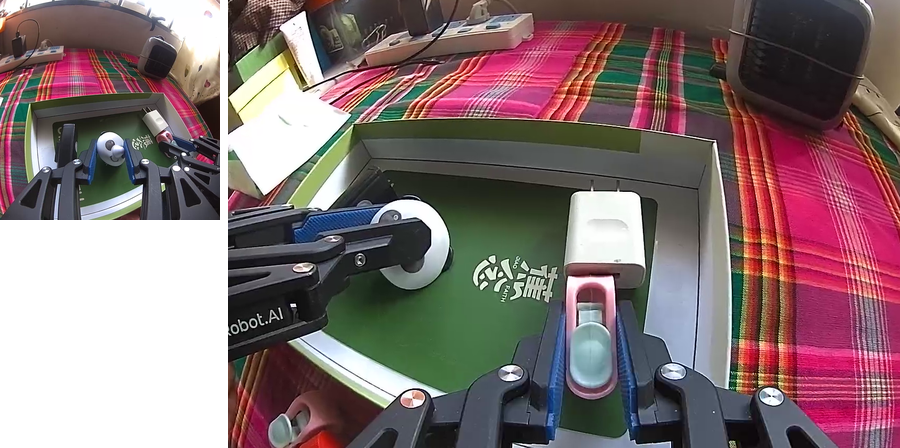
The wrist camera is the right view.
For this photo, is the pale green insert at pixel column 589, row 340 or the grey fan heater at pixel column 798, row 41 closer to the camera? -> The pale green insert.
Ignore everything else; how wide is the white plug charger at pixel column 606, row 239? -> ~3.2 cm.
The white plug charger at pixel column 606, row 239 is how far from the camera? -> ~12.9 cm.
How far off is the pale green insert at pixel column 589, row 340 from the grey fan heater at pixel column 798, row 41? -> ~25.0 cm.
